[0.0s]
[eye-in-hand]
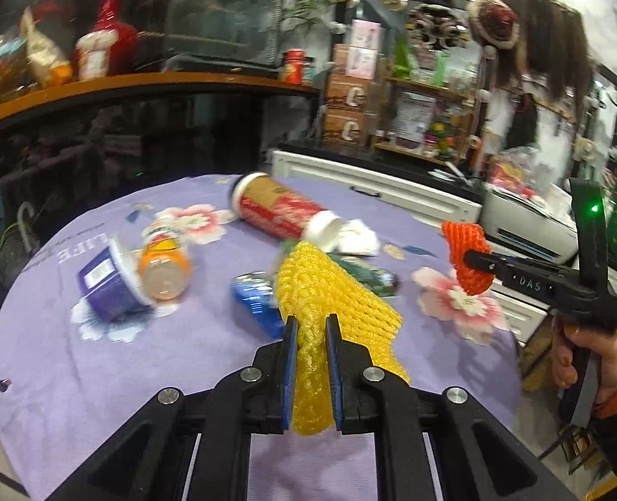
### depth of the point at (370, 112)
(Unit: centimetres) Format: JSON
{"result_cm": 104.0}

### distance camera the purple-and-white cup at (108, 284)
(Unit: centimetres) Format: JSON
{"result_cm": 20.8}

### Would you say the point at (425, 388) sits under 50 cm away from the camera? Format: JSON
{"result": true}

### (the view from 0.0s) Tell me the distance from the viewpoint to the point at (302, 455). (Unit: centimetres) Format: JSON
{"result_cm": 15.3}

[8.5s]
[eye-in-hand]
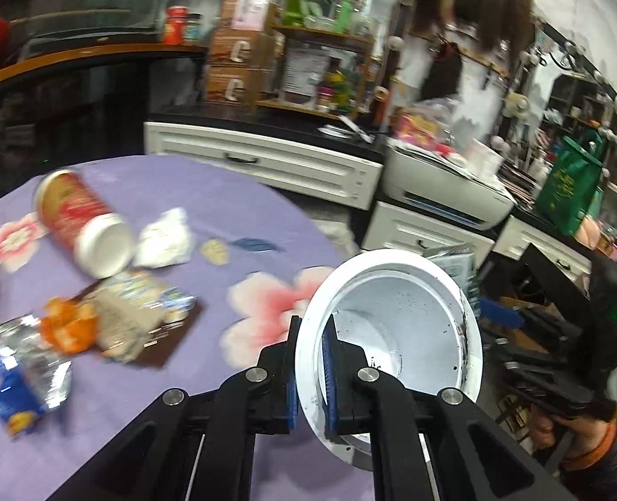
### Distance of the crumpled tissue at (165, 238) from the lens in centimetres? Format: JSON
{"result_cm": 26.6}

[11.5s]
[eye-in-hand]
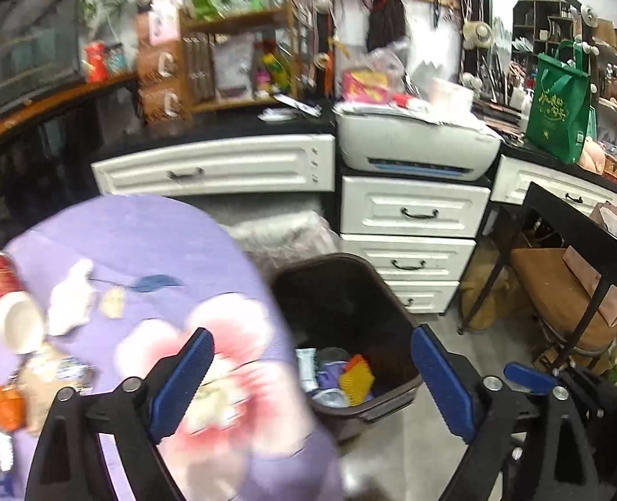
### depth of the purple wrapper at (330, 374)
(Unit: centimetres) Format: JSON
{"result_cm": 57.9}

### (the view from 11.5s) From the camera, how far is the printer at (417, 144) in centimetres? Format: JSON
{"result_cm": 54.5}

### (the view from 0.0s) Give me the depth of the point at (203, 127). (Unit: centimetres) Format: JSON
{"result_cm": 148.1}

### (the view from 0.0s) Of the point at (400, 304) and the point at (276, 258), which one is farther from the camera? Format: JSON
{"result": "point at (276, 258)"}

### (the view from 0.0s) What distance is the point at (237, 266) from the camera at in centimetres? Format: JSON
{"result_cm": 34.3}

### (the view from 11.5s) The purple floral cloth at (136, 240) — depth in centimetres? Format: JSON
{"result_cm": 30.0}

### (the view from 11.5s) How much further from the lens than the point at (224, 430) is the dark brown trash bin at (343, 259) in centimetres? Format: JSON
{"result_cm": 38.6}

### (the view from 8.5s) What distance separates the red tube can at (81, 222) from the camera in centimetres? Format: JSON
{"result_cm": 19.1}

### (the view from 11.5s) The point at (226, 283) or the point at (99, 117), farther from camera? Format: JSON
{"result": "point at (99, 117)"}

